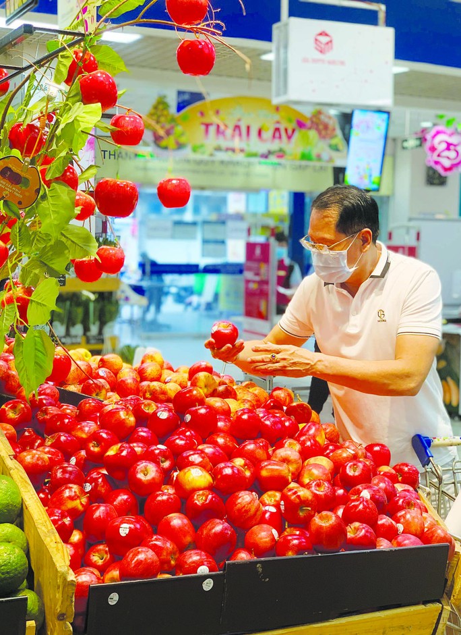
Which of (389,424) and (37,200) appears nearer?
(37,200)

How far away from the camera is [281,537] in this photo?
154cm

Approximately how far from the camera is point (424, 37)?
7.86 meters

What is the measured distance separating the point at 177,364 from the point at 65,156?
8.05m

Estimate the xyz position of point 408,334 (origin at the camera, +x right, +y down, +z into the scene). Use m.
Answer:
(0.58, 0.06, 2.36)

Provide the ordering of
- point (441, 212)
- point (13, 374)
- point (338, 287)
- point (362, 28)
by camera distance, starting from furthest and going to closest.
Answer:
1. point (441, 212)
2. point (362, 28)
3. point (338, 287)
4. point (13, 374)

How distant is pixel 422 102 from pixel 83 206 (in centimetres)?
1060

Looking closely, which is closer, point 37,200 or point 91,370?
point 37,200

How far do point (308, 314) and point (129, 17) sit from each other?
2.95 m

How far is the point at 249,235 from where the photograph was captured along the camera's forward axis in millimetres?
13219

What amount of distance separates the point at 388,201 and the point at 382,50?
7.01 m

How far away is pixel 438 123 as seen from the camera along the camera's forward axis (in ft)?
39.7

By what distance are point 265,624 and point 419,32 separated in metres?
7.61

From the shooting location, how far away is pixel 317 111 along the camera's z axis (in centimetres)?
1033

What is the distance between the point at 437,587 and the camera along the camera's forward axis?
162 centimetres

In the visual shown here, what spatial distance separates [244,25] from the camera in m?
6.96

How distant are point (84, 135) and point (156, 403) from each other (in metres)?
0.90

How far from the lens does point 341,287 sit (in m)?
2.62

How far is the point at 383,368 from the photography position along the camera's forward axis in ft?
7.45

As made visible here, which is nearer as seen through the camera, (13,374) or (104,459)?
(104,459)

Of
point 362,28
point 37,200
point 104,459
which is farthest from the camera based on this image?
point 362,28

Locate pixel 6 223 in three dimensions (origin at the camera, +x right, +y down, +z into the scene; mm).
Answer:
(-486, -203, 1558)

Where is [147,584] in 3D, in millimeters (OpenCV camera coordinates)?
(-158, 506, 1363)
